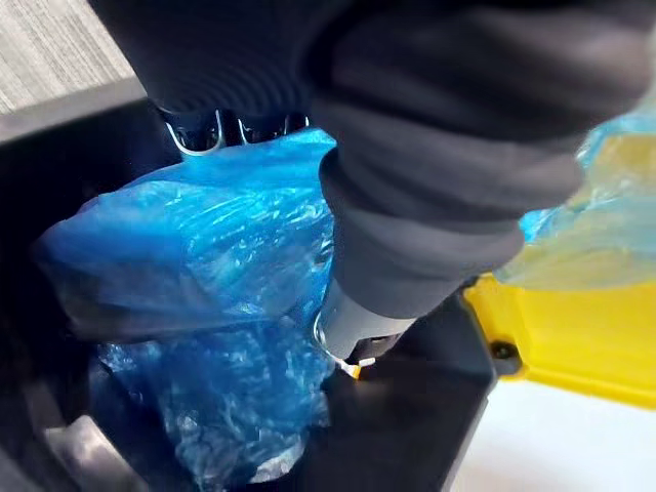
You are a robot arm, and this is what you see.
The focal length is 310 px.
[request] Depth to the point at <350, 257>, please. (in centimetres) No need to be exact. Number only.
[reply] 10
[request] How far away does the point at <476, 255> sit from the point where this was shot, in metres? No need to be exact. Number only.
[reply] 0.08
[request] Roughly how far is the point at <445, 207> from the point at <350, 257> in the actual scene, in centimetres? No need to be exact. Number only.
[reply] 3
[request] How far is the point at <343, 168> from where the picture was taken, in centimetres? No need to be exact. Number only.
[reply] 8
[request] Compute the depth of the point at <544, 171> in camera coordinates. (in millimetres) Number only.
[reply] 66
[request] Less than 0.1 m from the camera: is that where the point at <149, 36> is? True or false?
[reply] True.
